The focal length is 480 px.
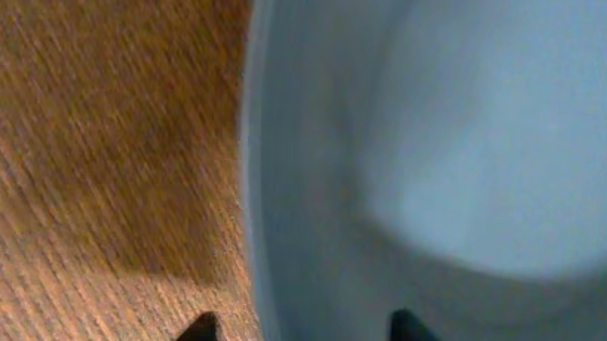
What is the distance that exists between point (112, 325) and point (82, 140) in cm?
4.0

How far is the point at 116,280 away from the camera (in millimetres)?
104

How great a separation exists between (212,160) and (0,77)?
0.145 feet

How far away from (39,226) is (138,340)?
0.107 ft

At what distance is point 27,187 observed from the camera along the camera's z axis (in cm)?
9.6

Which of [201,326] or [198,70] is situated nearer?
[201,326]

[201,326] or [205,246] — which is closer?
[201,326]

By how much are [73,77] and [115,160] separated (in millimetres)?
19

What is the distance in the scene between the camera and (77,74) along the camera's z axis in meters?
0.10

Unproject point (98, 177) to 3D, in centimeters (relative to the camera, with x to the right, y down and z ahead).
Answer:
(-4.3, 0.1, 10.1)

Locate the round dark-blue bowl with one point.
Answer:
(532, 122)

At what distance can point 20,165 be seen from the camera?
0.10m

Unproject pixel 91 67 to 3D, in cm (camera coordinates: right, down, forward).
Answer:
(-4.3, -2.1, 9.8)

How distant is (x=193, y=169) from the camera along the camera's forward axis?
0.11 m

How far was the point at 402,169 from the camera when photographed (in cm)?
11.8

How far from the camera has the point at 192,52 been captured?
0.345 feet

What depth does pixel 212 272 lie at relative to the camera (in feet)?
0.37
